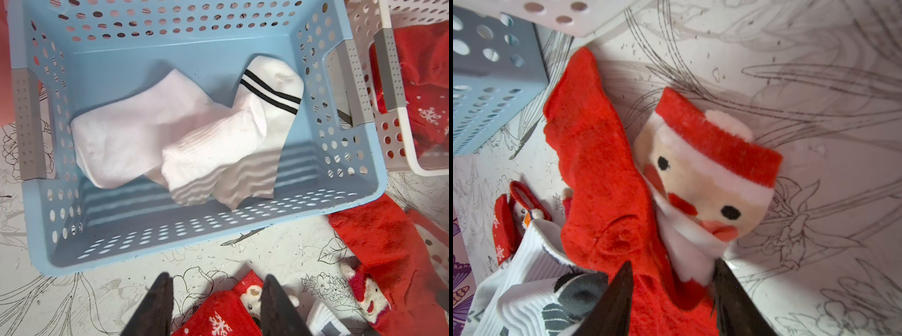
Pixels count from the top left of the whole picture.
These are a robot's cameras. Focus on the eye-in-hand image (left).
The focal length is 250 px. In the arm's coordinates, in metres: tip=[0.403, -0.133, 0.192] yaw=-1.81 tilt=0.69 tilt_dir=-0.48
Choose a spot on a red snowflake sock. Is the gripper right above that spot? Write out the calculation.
Red snowflake sock: pixel (217, 333)
Spot straight below the gripper: (193, 246)
Gap right in the picture: about 0.031 m
Gap up in the picture: about -0.086 m
Picture right, in the arm's axes = (cos(yaw), sin(yaw)) = (cos(-1.81), sin(-1.81)) = (-0.237, -0.972)
Picture up, in the arm's axes = (-sin(yaw), cos(yaw)) = (0.972, -0.237)
Move = gap right * picture right + gap up * picture up = 0.031 * (-0.237, -0.972) + (-0.086) * (0.972, -0.237) = (-0.091, -0.010) m
New position = tip + move = (0.403, -0.133) + (-0.091, -0.010) = (0.312, -0.143) m
Length of the move = sqrt((-0.091)^2 + (-0.010)^2) = 0.092 m
Lined up (within 0.02 m)? 0.092 >= 0.02, so no
